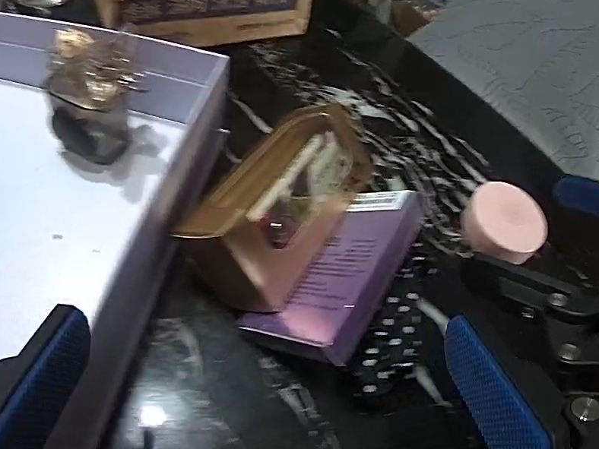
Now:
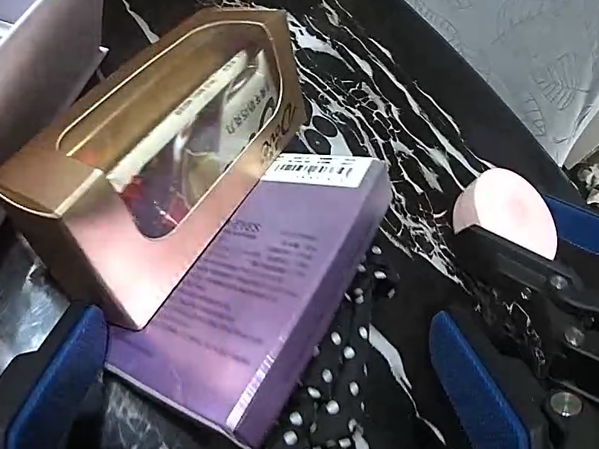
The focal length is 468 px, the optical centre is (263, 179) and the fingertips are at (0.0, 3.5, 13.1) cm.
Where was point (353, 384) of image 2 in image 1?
[408, 327]
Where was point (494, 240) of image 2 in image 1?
[496, 265]
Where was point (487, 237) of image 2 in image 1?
[490, 263]
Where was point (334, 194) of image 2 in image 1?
[384, 215]
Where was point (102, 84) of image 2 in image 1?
[235, 164]
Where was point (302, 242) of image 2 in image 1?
[365, 244]
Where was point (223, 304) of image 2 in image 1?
[320, 283]
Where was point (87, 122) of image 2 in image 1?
[231, 189]
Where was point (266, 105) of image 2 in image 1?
[339, 165]
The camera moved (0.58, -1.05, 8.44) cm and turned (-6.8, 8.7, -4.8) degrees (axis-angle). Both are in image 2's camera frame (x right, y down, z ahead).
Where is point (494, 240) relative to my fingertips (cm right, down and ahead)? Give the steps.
Match in image 1: (496, 265)
Lens distortion: too large to triangulate
Depth by eye ≈ 15.9 cm
Right of the camera ≈ 8.7 cm
Down from the camera ≈ 2.3 cm
Offset = (right, down, depth) - fingertips = (8.7, 2.3, 15.9) - (0.0, 3.5, 13.1) = (8.7, -1.2, 2.8) cm
Between the fingers? no
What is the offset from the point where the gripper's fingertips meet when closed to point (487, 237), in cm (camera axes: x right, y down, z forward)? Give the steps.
Match in image 1: (490, 263)
Lens distortion: too large to triangulate
Depth by eye ≈ 16.1 cm
Right of the camera ≈ 8.5 cm
Down from the camera ≈ 2.2 cm
Offset = (right, down, depth) - fingertips = (8.5, 2.2, 16.1) - (0.0, 3.5, 13.1) = (8.5, -1.3, 3.0) cm
Between the fingers? no
